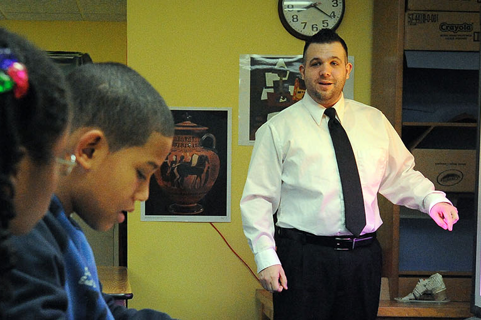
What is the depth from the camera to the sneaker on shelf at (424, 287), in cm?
293.2
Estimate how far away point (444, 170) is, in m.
3.04
